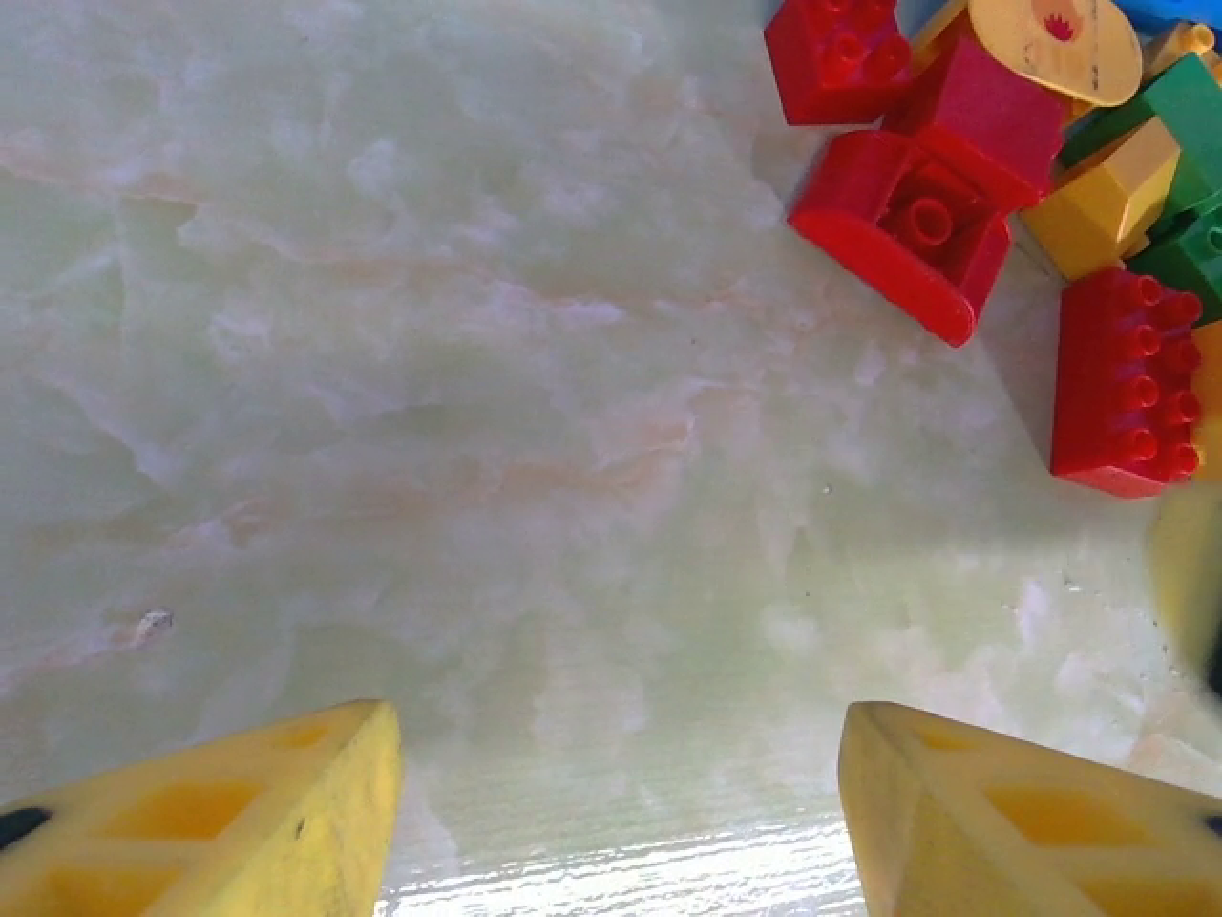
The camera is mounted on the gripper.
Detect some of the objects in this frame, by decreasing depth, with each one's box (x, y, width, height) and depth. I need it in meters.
1. yellow toy block: [1142, 23, 72, 59], 0.249 m
2. green toy block: [1127, 210, 95, 117], 0.235 m
3. yellow toy block: [1191, 323, 31, 158], 0.221 m
4. yellow toy block: [1062, 97, 34, 31], 0.221 m
5. yellow toy block: [1022, 118, 158, 163], 0.221 m
6. yellow toy block: [968, 0, 174, 107], 0.218 m
7. red toy block: [1050, 267, 151, 232], 0.213 m
8. red toy block: [789, 130, 221, 216], 0.205 m
9. red toy block: [764, 0, 147, 126], 0.204 m
10. red toy block: [882, 31, 182, 181], 0.203 m

